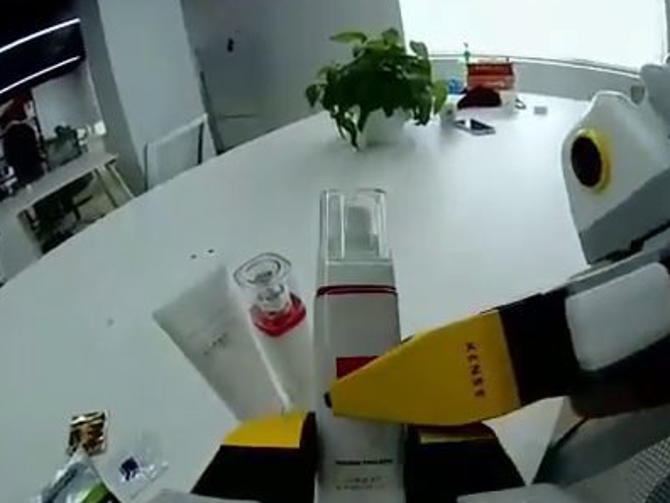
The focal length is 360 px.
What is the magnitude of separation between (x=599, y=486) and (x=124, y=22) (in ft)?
10.566

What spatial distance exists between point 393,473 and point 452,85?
1374mm

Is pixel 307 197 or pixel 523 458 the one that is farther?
pixel 307 197

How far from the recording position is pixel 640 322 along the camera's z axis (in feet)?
0.212

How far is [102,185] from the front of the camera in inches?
116.34

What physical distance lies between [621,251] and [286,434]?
5.70 inches

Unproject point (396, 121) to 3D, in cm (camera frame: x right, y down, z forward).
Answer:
(17.4, -36.7, 95.3)

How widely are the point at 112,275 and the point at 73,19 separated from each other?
5052mm

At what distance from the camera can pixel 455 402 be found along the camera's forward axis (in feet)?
0.262

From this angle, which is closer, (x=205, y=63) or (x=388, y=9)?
(x=388, y=9)

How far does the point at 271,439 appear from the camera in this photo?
88 mm

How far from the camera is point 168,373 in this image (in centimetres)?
40.2

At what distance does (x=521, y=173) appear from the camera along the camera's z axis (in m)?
0.708

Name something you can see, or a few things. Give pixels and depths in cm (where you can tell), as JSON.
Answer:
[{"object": "potted plant", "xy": [374, 87], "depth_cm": 85.6}, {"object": "white table", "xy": [469, 205], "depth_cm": 62.5}, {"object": "tall white bottle", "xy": [361, 358]}, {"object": "red-collared pump bottle", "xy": [278, 334], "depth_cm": 26.8}, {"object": "white tube", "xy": [210, 344], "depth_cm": 23.0}]

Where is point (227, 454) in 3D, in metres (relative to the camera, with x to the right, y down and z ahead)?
(-0.028, 0.053, 0.080)

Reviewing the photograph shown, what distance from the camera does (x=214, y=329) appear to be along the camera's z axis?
231 mm

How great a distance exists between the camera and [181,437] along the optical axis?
32.0 centimetres

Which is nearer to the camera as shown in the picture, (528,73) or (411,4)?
(528,73)
